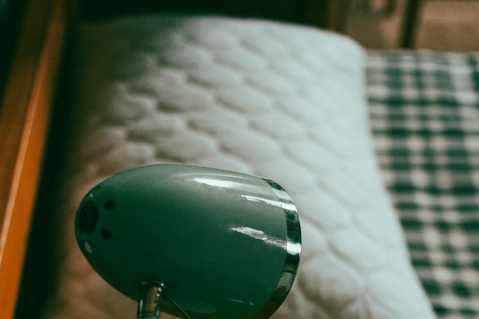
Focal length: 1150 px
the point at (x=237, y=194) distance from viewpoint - 699 mm
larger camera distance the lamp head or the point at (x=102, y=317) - The point at (x=102, y=317)
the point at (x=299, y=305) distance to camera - 1123 mm
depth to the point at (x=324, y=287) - 1132 mm
